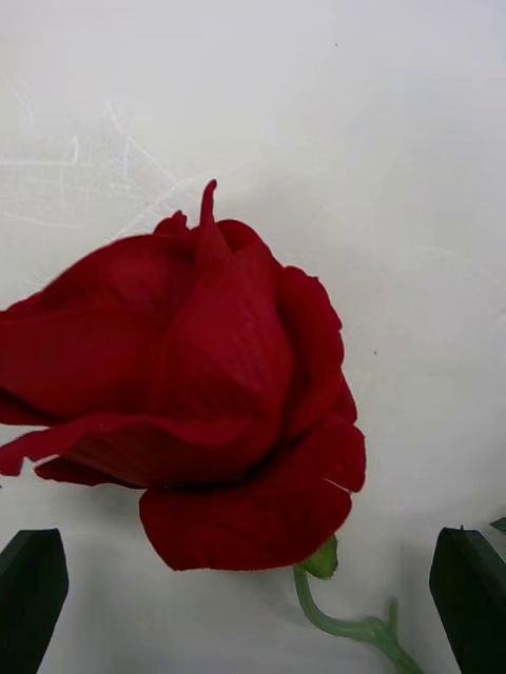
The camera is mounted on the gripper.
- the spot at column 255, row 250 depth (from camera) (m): 0.088
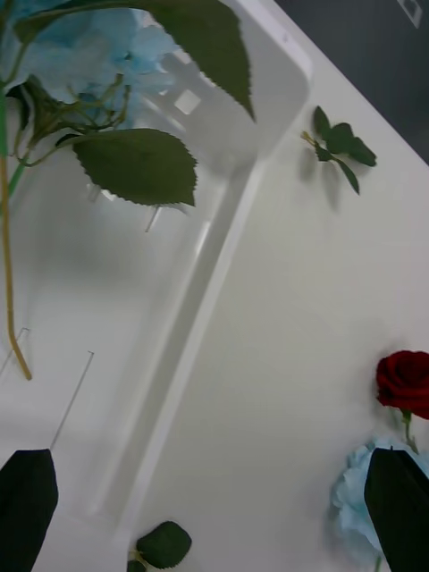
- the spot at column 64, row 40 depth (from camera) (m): 0.157
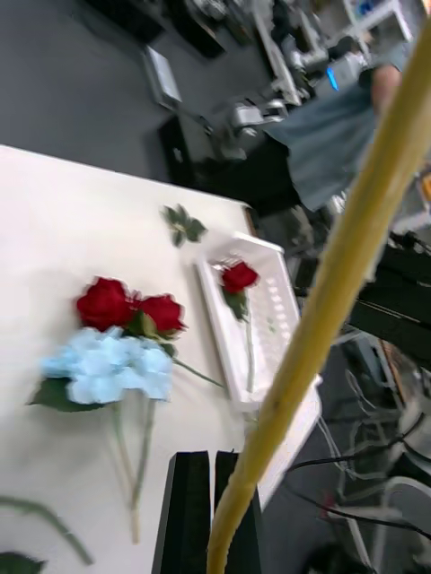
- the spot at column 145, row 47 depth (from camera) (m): 2.579
